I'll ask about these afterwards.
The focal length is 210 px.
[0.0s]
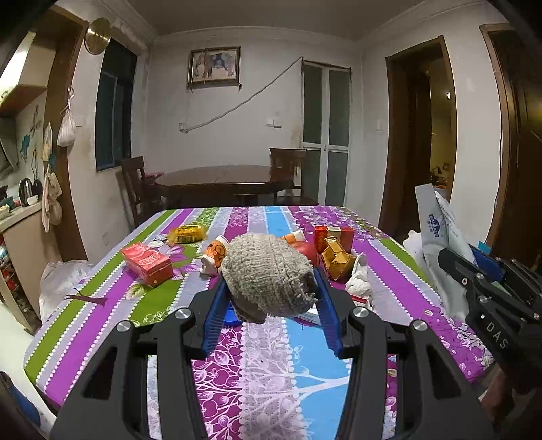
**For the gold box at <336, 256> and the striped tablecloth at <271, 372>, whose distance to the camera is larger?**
The gold box

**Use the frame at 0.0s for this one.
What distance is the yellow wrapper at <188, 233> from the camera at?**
Approximately 46.3 centimetres

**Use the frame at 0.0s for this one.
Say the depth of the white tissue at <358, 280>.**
Approximately 27.6 centimetres

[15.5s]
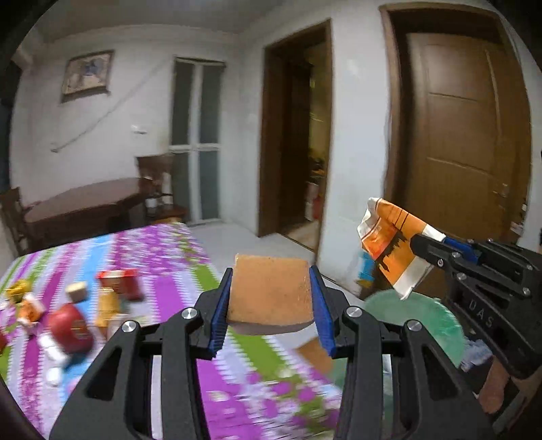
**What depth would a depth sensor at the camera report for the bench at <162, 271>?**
Approximately 38.8 centimetres

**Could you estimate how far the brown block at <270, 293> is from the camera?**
Approximately 9.7 centimetres

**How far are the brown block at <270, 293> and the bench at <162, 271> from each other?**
Approximately 37.7 centimetres

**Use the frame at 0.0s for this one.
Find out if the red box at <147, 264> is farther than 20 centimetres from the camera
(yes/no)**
Yes

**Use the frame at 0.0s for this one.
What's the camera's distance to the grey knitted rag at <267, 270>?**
Approximately 8.9 centimetres

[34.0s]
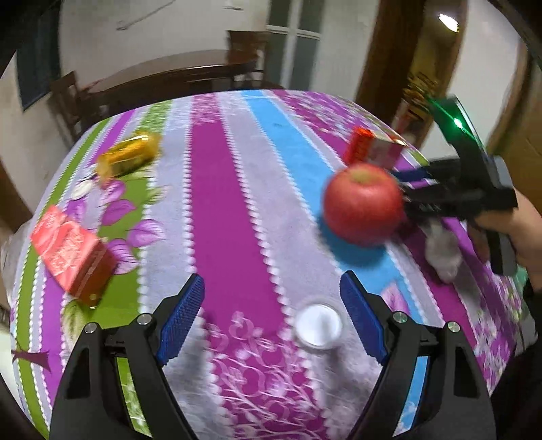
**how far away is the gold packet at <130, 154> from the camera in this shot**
Approximately 20.8 centimetres

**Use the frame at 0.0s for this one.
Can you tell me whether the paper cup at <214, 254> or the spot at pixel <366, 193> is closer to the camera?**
The paper cup at <214, 254>

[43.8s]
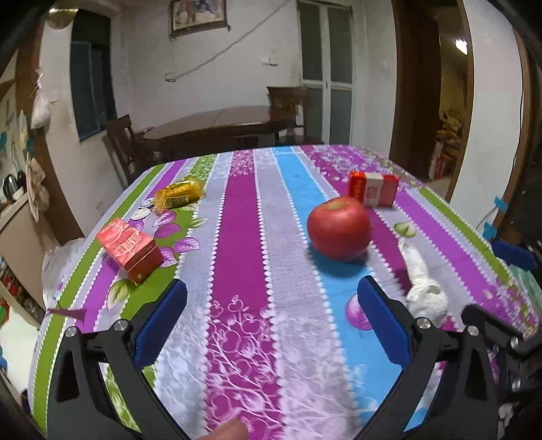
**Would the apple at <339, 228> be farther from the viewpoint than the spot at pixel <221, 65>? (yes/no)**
No

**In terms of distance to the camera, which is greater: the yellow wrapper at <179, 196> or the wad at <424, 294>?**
The yellow wrapper

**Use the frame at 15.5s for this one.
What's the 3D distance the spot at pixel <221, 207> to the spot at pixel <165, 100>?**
Approximately 149.8 centimetres

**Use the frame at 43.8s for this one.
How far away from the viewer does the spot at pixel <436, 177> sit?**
Approximately 211.8 centimetres

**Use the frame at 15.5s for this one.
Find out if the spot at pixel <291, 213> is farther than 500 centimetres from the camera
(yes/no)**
No

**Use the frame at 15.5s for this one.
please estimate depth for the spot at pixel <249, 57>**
Approximately 181.2 centimetres

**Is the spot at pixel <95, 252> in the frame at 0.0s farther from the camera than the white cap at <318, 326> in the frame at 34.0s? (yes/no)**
Yes

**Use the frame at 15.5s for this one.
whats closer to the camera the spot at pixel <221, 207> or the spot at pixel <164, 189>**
The spot at pixel <164, 189>

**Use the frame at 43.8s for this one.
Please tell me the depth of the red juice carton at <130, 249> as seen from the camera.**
Approximately 20.9 centimetres

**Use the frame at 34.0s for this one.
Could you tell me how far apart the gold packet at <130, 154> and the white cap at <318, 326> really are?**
Approximately 27.8 centimetres

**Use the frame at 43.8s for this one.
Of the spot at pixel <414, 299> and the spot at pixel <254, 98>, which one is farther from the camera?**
The spot at pixel <254, 98>

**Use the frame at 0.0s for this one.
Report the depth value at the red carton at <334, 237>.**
Approximately 40.0 centimetres

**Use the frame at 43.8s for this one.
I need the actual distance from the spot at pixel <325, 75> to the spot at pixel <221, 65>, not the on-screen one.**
Approximately 110.0 centimetres

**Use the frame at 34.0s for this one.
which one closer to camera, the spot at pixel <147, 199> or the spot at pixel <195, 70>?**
The spot at pixel <147, 199>

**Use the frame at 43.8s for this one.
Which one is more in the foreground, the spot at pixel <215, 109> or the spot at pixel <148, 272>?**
The spot at pixel <148, 272>

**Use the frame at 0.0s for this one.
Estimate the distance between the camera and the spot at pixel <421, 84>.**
Approximately 160.0 centimetres

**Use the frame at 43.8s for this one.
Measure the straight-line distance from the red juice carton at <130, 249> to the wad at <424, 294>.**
Approximately 32.3 centimetres

